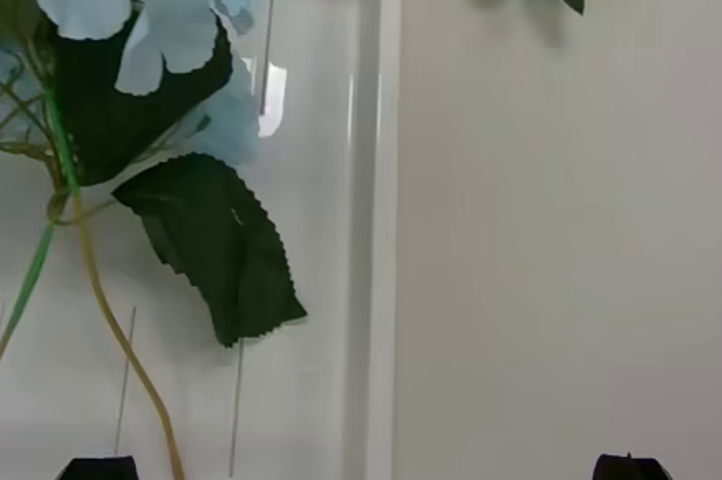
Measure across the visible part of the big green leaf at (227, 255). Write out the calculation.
Actual size ≈ 9.5 cm
Endpoints: (162, 163), (277, 325)
Size in pixels = √((277 - 162)² + (325 - 163)²) = 199 px
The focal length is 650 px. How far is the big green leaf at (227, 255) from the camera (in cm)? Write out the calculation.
Depth = focal length · actual size / size in pixels = 650 · 9.5 / 199 = 31.0 cm
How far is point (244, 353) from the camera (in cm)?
31.6
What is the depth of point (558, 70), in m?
0.429
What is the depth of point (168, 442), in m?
0.295
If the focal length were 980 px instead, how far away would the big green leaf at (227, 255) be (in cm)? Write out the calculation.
Depth = focal length · actual size / size in pixels = 980 · 9.5 / 199 = 46.8 cm
